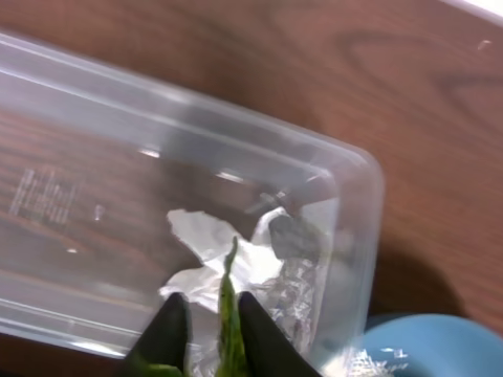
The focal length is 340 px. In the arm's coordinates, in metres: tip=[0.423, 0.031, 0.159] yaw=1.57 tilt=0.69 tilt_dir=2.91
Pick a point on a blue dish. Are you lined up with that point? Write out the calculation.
Blue dish: at (451, 347)
Where the gripper would land if it went straight down: (168, 280)
Error right in the picture ≈ 0.205 m
Error up in the picture ≈ -0.046 m
Picture right, in the arm's axes = (cos(yaw), sin(yaw)) = (cos(1.57), sin(1.57)) = (0.001, 1.000)
Picture up, in the arm's axes = (-sin(yaw), cos(yaw)) = (-1.000, 0.001)
Move = error right * picture right + error up * picture up = 0.205 * (0.001, 1.000) + (-0.046) * (-1.000, 0.001) = (0.046, 0.205) m
New position = tip + move = (0.423, 0.031) + (0.046, 0.205) = (0.469, 0.236) m
Distance to move = sqrt(0.046^2 + 0.205^2) = 0.210 m
Lined up (within 0.02 m)? 0.210 >= 0.02, so no
